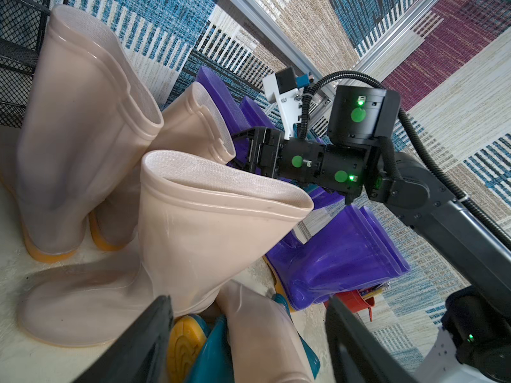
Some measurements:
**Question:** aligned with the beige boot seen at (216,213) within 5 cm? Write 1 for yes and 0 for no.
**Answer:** 1

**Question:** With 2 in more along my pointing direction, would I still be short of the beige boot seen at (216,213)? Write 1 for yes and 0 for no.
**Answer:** 1

